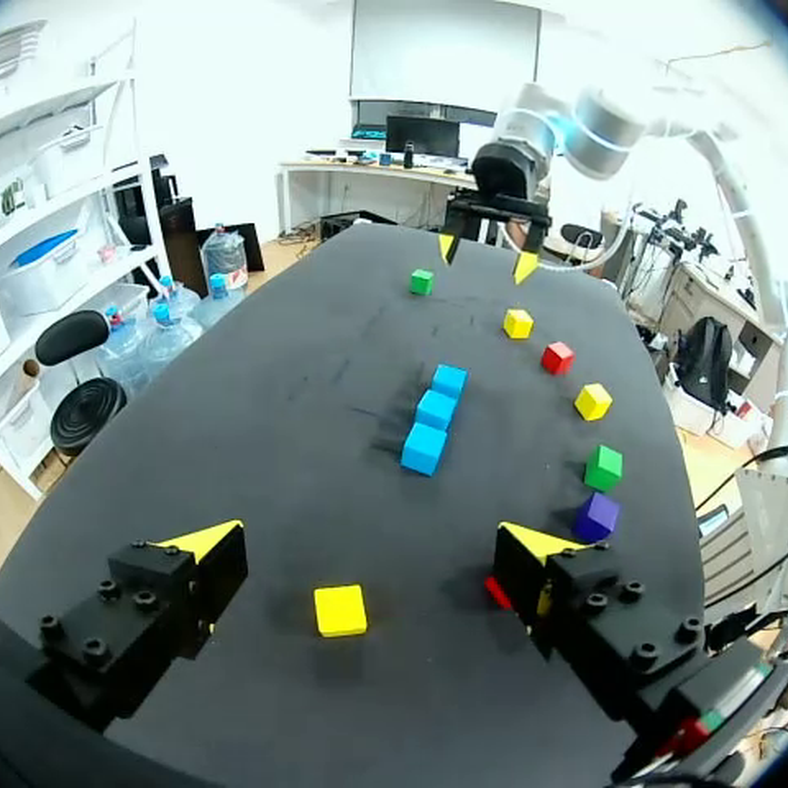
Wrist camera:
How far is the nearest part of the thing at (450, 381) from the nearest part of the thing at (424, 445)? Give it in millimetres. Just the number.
55
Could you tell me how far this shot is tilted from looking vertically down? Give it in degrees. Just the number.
46
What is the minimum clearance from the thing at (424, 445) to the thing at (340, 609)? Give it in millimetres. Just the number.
120
